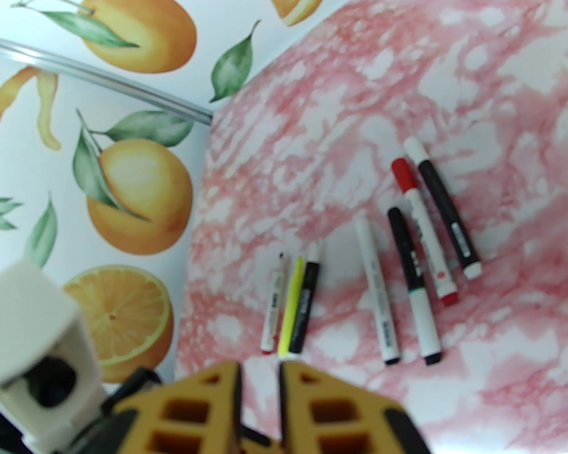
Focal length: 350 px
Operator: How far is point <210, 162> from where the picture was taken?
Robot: 28.9 inches
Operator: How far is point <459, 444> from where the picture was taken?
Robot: 7.7 inches
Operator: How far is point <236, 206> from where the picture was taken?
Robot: 22.8 inches
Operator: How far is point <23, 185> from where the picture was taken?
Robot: 22.7 inches
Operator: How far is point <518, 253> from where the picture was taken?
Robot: 8.1 inches
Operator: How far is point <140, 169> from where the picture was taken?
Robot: 29.6 inches
